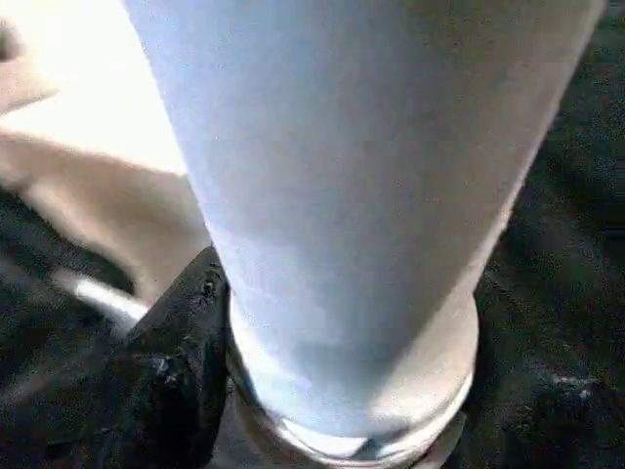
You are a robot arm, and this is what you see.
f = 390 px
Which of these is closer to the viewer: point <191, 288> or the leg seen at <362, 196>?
The leg seen at <362, 196> is the nearer one.

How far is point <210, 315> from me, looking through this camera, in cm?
It's 7.6 centimeters away.

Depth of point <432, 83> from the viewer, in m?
Estimated at 0.039 meters.

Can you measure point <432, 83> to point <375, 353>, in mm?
roughly 43 millimeters

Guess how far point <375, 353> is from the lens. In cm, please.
I'd say 6.4 centimeters.

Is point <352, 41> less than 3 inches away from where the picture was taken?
Yes.

